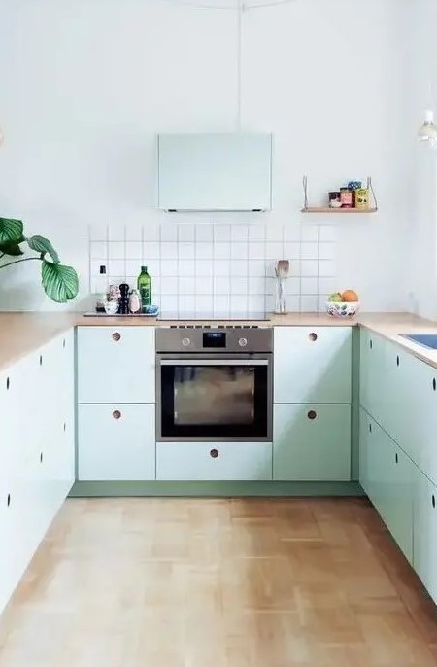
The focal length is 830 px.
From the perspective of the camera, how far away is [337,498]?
413 centimetres

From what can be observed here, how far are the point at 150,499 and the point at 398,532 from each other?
1.44 m

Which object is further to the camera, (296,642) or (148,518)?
(148,518)

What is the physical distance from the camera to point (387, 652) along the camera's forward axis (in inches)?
97.6

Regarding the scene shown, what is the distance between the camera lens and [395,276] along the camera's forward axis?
15.2 feet

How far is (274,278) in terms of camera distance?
4607mm

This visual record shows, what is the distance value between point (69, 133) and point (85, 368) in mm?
1354

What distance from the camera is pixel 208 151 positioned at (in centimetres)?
416

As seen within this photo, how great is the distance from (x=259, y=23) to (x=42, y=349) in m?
2.36

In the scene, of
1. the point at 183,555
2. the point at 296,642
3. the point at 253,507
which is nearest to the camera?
the point at 296,642

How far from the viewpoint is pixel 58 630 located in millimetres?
2631

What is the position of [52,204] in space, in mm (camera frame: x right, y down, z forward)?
(-904, -702, 4535)

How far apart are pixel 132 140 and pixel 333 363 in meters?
1.65

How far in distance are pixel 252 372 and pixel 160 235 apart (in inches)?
40.2

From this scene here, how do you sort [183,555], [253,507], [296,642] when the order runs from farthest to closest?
[253,507]
[183,555]
[296,642]

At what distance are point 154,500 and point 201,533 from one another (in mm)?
560

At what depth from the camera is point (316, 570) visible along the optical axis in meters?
3.14

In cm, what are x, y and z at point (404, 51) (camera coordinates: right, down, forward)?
(100, -152, 449)

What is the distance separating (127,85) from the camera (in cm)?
451

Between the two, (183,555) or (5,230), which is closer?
(183,555)

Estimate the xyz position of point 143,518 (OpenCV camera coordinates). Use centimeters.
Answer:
(-34, 84, 377)

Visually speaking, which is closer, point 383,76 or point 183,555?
point 183,555

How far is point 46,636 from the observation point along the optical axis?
8.50ft
